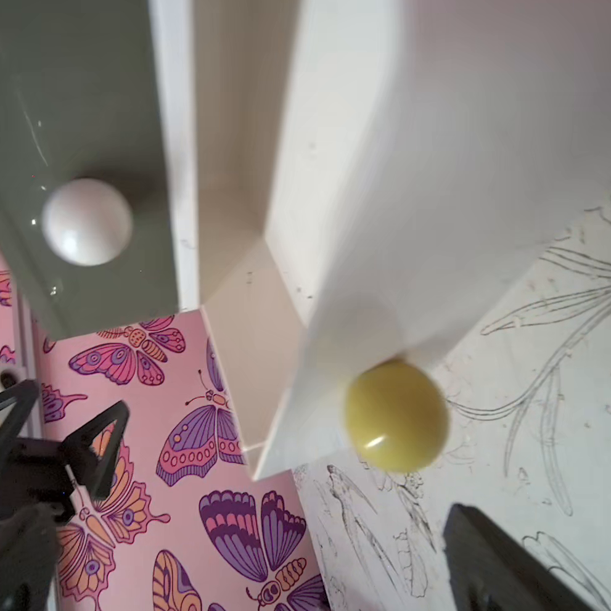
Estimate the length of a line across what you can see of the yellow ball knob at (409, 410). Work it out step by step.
Physical size ~ 2.7 cm
Opposite edges: (352, 445), (442, 391)
Size in the image = sqrt((442 - 352)**2 + (445 - 391)**2) = 105 px
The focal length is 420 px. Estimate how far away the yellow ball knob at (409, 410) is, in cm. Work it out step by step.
Depth = focal length * physical size / size in the image = 420 * 2.7 / 105 = 10.8 cm
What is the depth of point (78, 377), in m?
0.740
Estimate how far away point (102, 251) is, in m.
0.146
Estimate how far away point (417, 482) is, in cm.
30.9
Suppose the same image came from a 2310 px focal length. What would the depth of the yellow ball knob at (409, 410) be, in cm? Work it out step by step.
Depth = focal length * physical size / size in the image = 2310 * 2.7 / 105 = 59.4 cm
